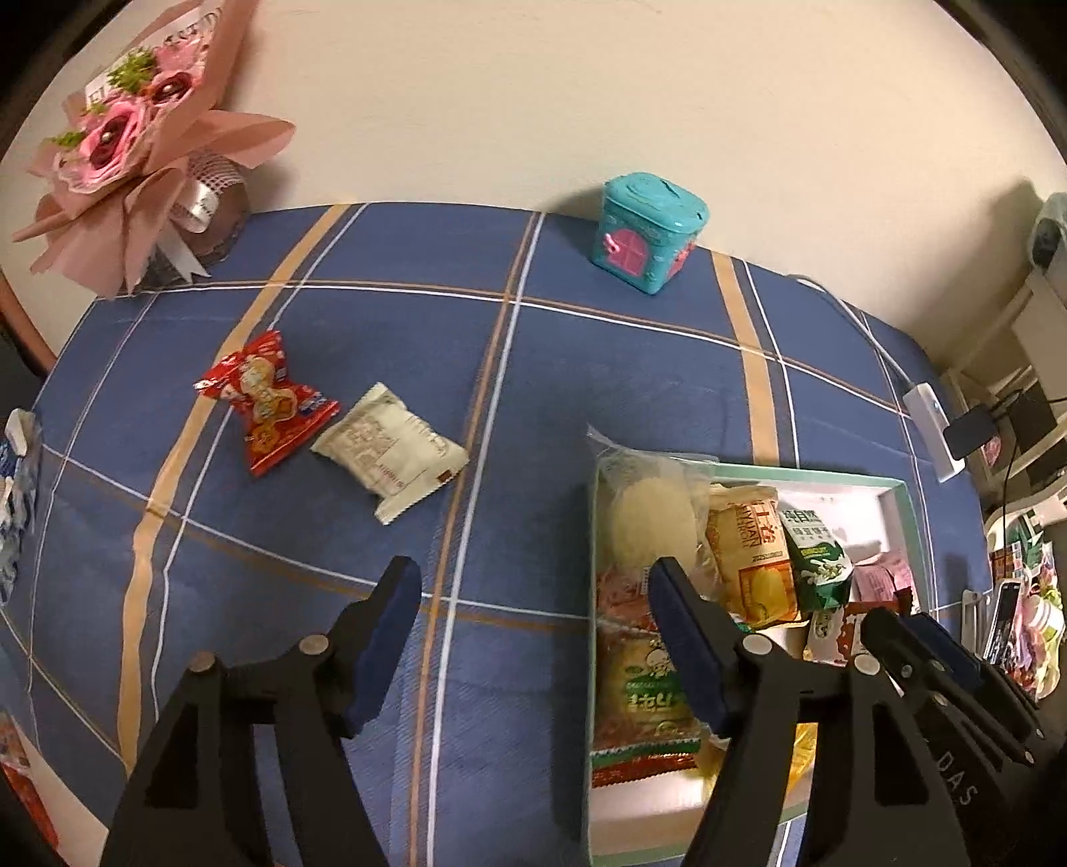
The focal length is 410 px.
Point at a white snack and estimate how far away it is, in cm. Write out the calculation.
Location: (394, 457)
Opposite edges: (359, 482), (425, 420)
Span in pixels = sqrt((425 - 359)^2 + (482 - 420)^2) = 91 px
Actual span ≈ 5.3 cm
Depth = focal length * actual span / span in pixels = 410 * 5.3 / 91 = 23.9 cm
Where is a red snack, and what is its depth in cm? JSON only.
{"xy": [264, 401], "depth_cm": 20.7}
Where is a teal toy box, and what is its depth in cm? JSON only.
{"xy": [647, 231], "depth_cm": 27.6}
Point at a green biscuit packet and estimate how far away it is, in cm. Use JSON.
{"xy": [814, 557], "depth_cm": 18.8}
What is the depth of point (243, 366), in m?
0.208
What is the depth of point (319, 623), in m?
0.192
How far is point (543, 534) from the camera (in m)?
0.229
